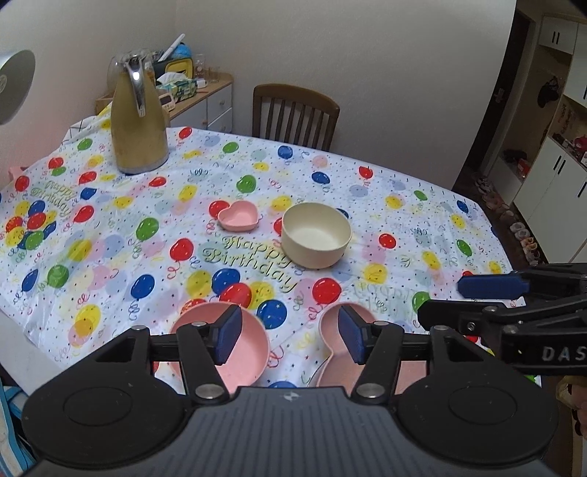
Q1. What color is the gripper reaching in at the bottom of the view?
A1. Black

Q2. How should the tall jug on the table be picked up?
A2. Keep it upright and grip firmly

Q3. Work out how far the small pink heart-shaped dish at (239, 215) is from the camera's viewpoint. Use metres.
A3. 0.491 metres.

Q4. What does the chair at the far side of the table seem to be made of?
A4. Wood

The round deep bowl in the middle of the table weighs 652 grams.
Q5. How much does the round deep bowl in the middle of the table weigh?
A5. 652 grams

